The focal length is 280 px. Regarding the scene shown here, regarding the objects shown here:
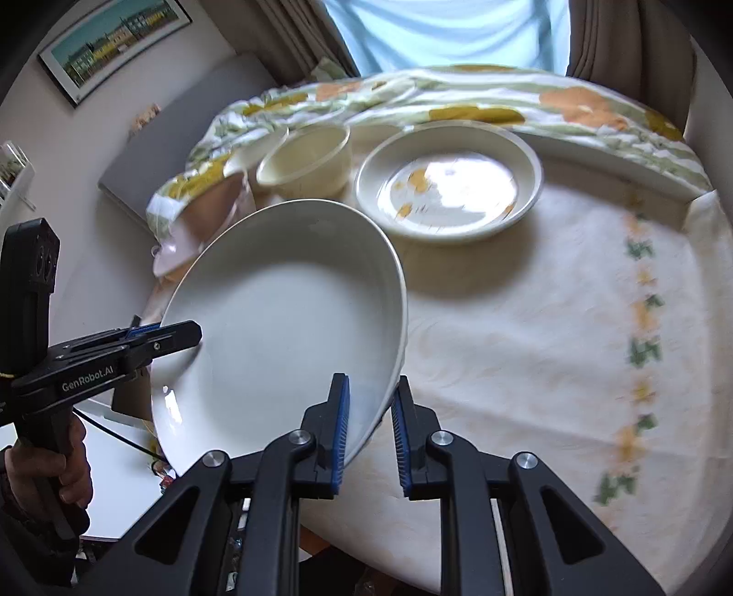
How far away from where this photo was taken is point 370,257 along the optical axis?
0.143 meters

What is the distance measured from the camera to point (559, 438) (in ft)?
0.421

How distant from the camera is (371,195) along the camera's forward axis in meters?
0.255

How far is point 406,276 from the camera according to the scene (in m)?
0.213

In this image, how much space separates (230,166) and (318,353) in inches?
14.04

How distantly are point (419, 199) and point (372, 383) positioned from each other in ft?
0.609

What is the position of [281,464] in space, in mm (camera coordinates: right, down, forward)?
(-23, 40, 65)

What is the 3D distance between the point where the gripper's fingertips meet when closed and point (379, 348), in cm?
2.0

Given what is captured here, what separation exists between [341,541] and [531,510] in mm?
151

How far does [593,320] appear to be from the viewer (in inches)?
5.87

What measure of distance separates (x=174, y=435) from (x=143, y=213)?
3.592ft

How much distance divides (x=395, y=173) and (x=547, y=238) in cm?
16.6

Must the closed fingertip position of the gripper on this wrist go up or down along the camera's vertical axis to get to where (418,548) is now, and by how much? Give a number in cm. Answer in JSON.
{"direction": "down", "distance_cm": 10.8}

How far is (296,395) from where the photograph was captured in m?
0.140

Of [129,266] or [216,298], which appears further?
[129,266]

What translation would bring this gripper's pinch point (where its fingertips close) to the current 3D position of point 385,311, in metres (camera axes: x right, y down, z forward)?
(0.007, -0.037, 0.003)

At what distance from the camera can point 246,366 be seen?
0.522 ft

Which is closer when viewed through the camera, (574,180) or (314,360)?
(314,360)

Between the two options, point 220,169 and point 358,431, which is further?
point 220,169

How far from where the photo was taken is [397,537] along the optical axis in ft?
0.436

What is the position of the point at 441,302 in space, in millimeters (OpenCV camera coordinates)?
(52, -7, 194)

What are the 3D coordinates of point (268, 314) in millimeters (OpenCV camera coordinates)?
(-62, 1, 167)

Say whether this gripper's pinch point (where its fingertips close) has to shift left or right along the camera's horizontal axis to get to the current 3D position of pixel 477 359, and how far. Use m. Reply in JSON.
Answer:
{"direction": "right", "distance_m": 0.069}

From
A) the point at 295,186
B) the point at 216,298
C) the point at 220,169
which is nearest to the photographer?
the point at 216,298

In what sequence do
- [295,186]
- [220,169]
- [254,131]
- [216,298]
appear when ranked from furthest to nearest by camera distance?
[254,131] → [220,169] → [295,186] → [216,298]

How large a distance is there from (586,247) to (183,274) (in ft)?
1.246

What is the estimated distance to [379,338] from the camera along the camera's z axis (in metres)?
0.131
